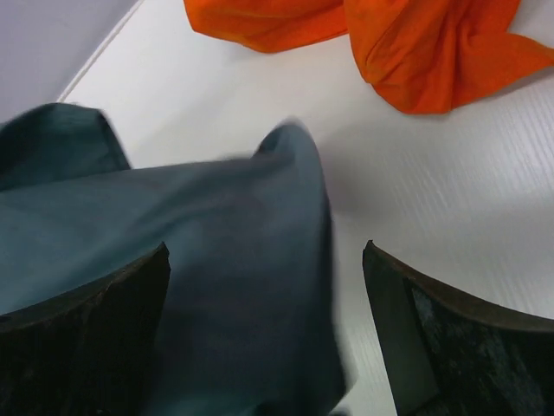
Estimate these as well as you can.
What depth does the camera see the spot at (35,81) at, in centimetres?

59.3 cm

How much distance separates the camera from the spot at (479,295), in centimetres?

25.5 cm

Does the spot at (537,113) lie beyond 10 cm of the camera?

yes

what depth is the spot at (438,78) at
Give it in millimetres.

243 mm

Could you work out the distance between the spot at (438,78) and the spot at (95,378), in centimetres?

26.4 cm

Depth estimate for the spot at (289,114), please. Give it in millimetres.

347 mm

